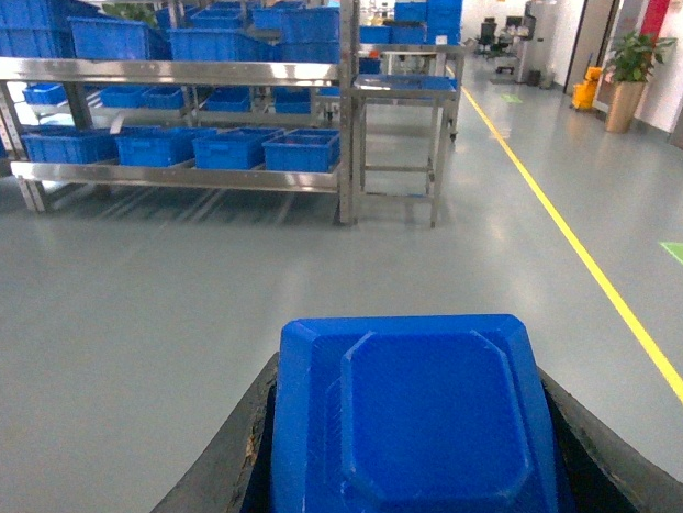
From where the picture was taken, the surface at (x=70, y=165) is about two hundred forty-four centimetres away.
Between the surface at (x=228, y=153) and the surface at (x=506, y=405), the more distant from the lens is the surface at (x=228, y=153).
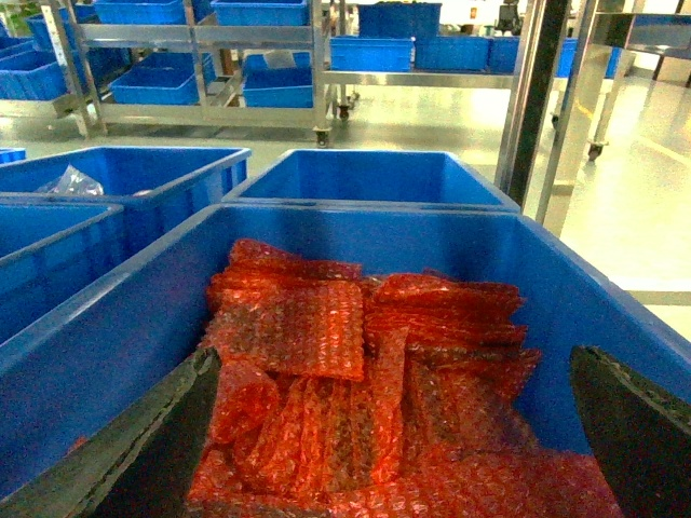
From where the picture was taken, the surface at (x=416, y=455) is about twenty-seven centimetres away.
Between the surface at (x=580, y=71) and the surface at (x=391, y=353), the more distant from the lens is the surface at (x=580, y=71).
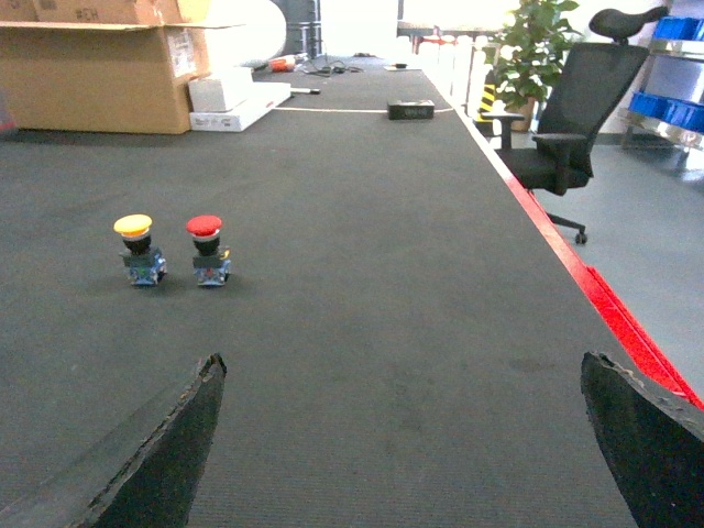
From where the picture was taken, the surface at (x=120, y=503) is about six centimetres away.
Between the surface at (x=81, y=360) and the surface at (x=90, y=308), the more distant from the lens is the surface at (x=90, y=308).
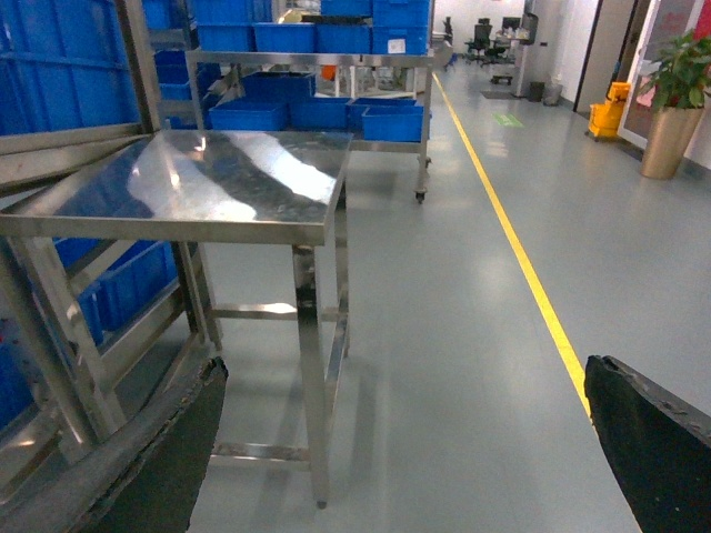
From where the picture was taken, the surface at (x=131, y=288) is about one hundred thirty-five centimetres away.
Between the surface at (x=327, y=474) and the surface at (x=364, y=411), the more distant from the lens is the surface at (x=364, y=411).
